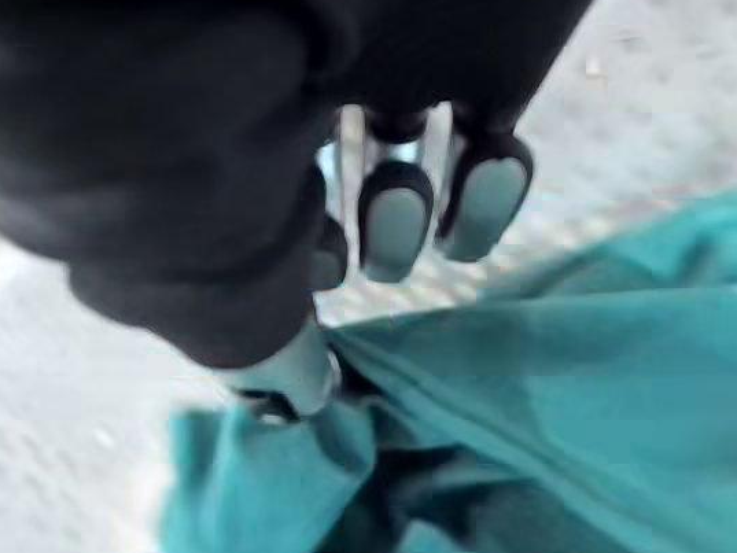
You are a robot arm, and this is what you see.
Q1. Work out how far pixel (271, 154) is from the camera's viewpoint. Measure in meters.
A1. Around 0.056 meters

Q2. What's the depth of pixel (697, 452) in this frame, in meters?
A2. Around 0.134 meters

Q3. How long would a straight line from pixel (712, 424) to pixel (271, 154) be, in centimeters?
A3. Around 16.7 centimeters

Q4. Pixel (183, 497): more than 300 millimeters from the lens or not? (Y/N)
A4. N

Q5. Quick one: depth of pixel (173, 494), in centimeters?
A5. Around 11.9 centimeters

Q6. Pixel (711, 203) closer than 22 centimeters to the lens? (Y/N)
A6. Y

